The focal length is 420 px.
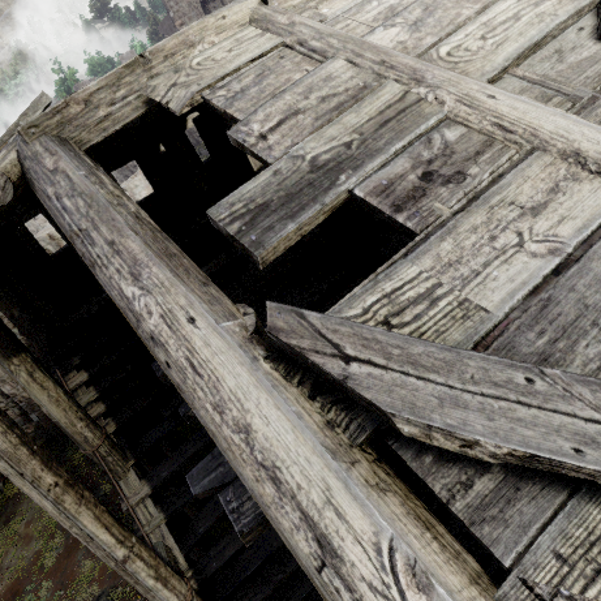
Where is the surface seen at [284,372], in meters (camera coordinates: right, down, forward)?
(-0.08, 0.36, 2.08)

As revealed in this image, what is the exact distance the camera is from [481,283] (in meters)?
2.27

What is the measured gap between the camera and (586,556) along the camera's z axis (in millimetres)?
1593

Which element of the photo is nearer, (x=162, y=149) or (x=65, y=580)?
(x=162, y=149)

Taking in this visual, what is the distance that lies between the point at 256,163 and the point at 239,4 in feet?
26.1

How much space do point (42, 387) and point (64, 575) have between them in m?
10.2

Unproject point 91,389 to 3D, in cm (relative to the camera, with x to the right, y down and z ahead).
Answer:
(-409, 173, 790)

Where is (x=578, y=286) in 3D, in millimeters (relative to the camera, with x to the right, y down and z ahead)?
(1383, -74, 2196)

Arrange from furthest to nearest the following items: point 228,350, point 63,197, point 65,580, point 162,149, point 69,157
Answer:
point 65,580 → point 162,149 → point 69,157 → point 63,197 → point 228,350

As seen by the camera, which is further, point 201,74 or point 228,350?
point 201,74

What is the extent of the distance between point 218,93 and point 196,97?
203 mm

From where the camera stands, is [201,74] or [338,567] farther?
[201,74]

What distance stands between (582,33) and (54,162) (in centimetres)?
428

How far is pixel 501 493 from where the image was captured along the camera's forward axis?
1735 millimetres

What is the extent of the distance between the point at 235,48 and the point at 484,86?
2.24 metres

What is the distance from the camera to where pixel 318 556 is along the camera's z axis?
167cm

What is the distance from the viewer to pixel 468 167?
2.76m

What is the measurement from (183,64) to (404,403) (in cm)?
368

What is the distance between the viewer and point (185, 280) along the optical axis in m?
2.44

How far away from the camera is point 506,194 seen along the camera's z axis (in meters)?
2.56

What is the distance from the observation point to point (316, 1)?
4180mm

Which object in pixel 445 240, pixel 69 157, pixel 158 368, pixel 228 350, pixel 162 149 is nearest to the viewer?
pixel 228 350

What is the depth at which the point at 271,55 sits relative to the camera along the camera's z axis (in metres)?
3.76
